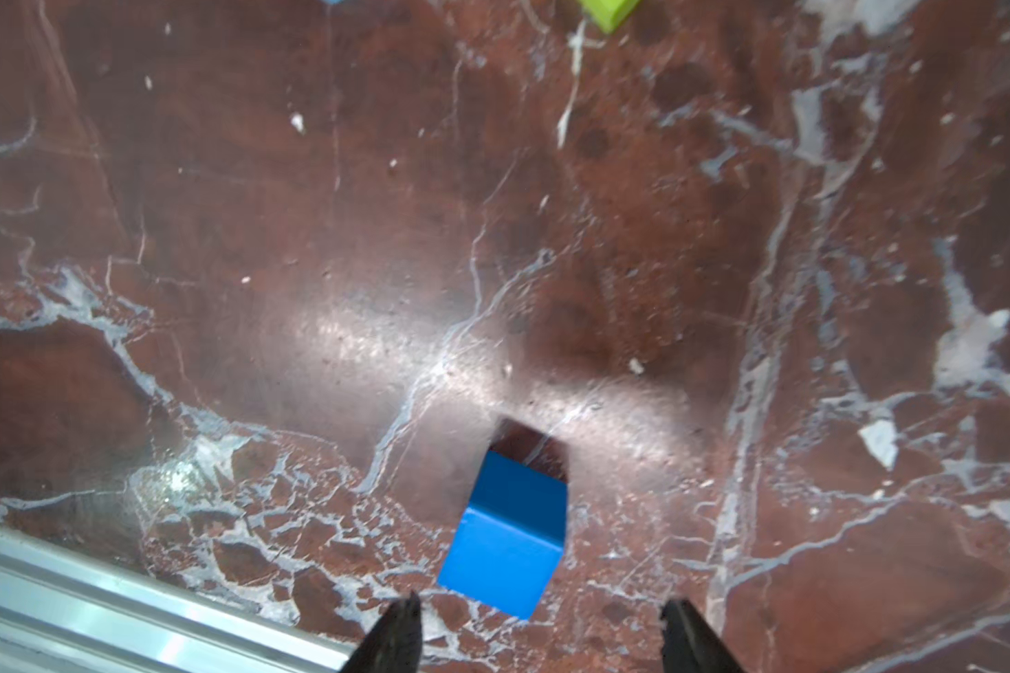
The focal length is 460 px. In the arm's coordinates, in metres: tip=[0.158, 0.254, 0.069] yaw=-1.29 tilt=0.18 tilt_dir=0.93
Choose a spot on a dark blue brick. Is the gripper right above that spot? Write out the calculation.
Dark blue brick: pixel (509, 539)
Spot straight below the gripper: (565, 453)
Offset right in the picture ≈ -0.014 m
Offset up in the picture ≈ -0.008 m
Picture right, in the arm's axes = (cos(yaw), sin(yaw)) = (cos(-1.29), sin(-1.29)) = (0.277, -0.961)
Picture up, in the arm's axes = (-sin(yaw), cos(yaw)) = (0.961, 0.277)
Move = offset right × picture right + offset up × picture up = -0.014 × (0.277, -0.961) + (-0.008) × (0.961, 0.277) = (-0.012, 0.011) m
New position = tip + move = (0.158, 0.254) + (-0.012, 0.011) = (0.146, 0.265) m
Distance to move = √((-0.012)² + 0.011²) = 0.016 m
Lined up (within 0.02 m)? 0.016 < 0.02, so yes
